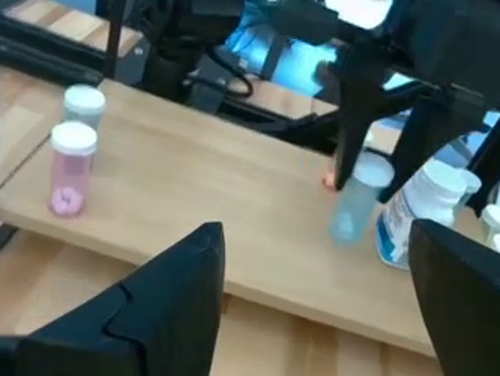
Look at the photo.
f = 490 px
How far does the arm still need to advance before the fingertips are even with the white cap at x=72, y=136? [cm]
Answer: 18.6cm.
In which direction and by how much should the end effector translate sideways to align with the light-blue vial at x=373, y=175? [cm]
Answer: Right 5.1cm.
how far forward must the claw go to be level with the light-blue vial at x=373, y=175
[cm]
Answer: 18.1cm.
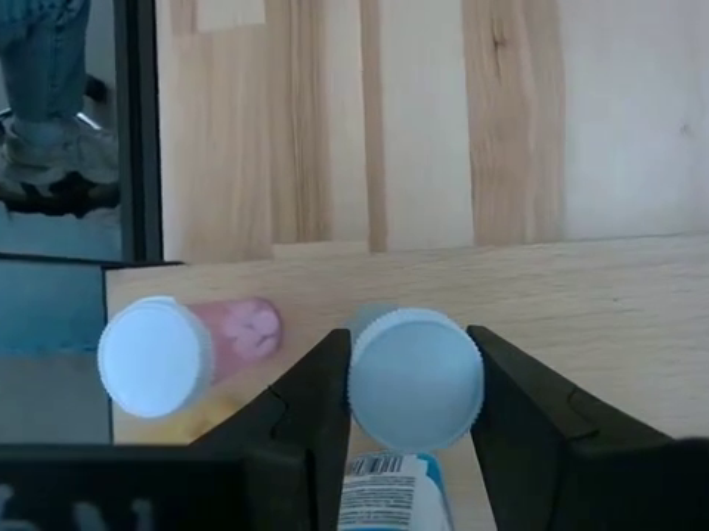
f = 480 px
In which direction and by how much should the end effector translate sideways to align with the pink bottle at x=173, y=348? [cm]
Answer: Left 5.2cm.
